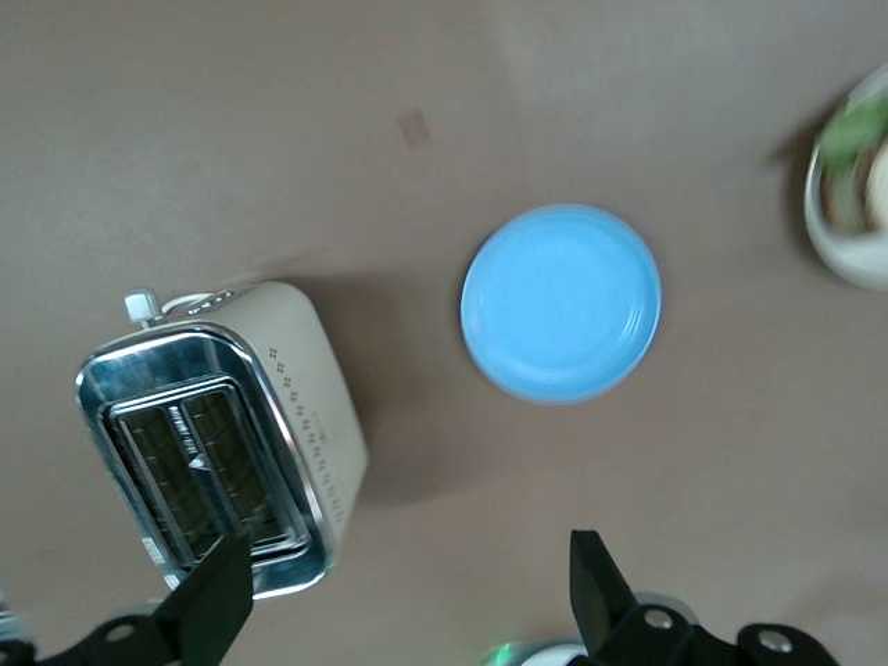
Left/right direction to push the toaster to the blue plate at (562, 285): right.
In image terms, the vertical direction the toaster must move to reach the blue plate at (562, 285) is up.
